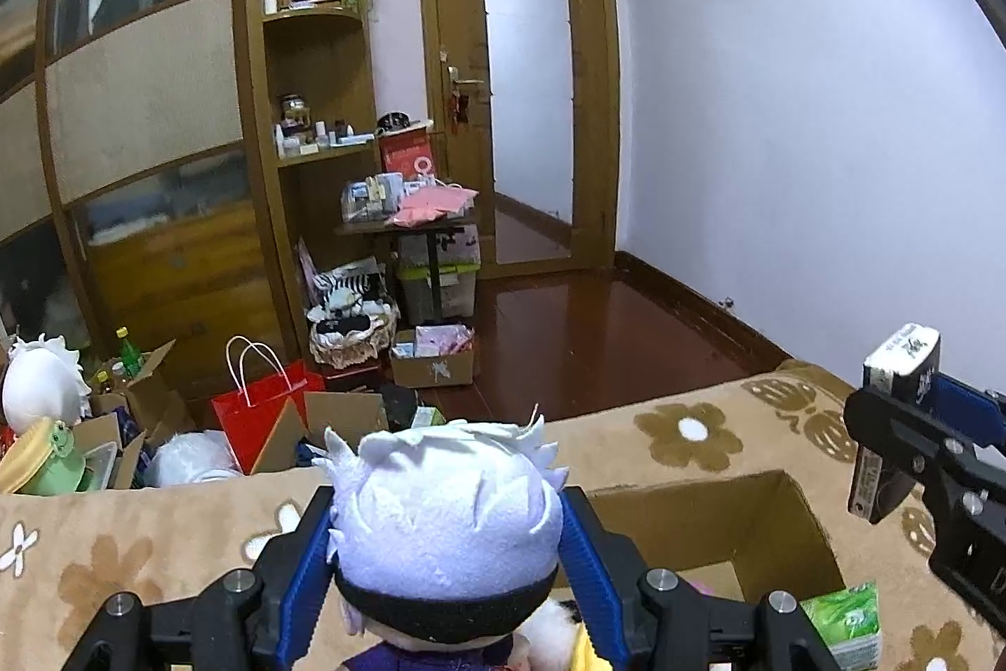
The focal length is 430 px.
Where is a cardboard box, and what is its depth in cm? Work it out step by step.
Pixel: (352, 415)
Edges: (266, 440), (384, 405)
Apparent size = √((384 - 266)² + (440 - 405)²) = 123 px
Actual size ≈ 23.0 cm
Distance = focal length · actual size / apparent size = 430 · 23.0 / 123 = 80.4 cm
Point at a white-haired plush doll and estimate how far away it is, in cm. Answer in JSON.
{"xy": [446, 522], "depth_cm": 9.3}
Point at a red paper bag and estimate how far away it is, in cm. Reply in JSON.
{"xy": [247, 415], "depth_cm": 77.1}
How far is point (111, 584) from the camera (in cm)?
28.6
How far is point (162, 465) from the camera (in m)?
0.762
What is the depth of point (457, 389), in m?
1.315
